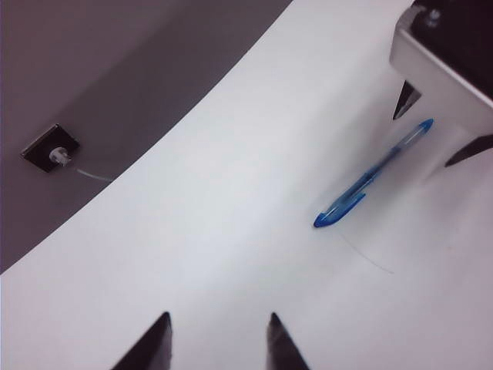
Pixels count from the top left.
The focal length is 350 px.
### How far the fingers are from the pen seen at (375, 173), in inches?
From the end effector fingertips to the pen seen at (375, 173) it is 10.2 inches.

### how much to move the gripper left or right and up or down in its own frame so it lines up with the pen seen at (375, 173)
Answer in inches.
Aligning the claw with the pen seen at (375, 173) in the tool frame takes 4.7 inches right and 2.6 inches down.

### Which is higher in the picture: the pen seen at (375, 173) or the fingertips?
In the picture, the pen seen at (375, 173) appears higher than the fingertips.

